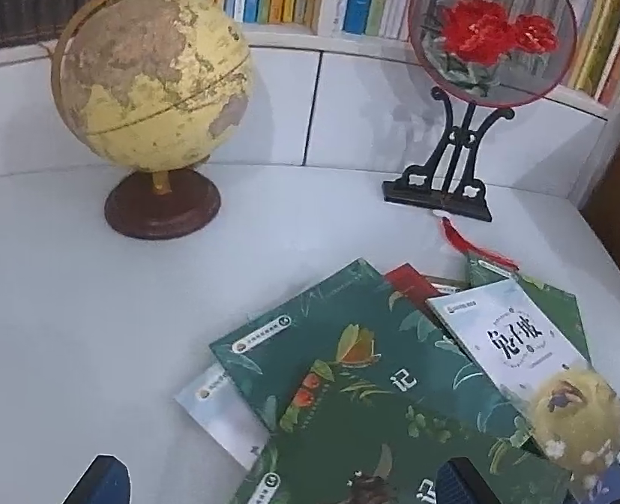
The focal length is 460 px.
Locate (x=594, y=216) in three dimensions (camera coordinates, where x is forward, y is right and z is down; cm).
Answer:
(69.7, 49.4, -8.4)

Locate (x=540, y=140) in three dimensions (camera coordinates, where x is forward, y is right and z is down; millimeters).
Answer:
(635, 351, -184)

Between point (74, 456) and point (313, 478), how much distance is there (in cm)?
17.8

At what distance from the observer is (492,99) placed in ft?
1.64

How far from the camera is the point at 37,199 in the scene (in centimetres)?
50.4

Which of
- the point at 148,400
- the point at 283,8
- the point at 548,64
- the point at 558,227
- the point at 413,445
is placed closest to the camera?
the point at 413,445

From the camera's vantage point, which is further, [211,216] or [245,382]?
[211,216]

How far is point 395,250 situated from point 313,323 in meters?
0.18

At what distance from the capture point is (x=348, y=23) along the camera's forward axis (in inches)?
21.24

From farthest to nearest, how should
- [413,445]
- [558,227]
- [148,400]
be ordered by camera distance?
1. [558,227]
2. [148,400]
3. [413,445]

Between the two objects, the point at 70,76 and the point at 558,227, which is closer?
the point at 70,76

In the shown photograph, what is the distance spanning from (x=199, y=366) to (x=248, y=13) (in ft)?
1.40

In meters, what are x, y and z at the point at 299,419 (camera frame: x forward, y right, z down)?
(0.309, -0.007, 0.117)

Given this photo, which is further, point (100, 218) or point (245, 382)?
point (100, 218)

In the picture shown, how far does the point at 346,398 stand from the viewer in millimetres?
317

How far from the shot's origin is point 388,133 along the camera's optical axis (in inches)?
24.07

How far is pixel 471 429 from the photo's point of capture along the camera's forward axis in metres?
0.30

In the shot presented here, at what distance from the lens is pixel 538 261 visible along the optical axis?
555 mm

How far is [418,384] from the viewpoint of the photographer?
1.093 ft

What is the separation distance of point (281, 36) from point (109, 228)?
295 mm

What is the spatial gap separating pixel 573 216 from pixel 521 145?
15.2 centimetres

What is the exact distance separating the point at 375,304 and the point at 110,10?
13.65 inches

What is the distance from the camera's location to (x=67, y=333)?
0.37m
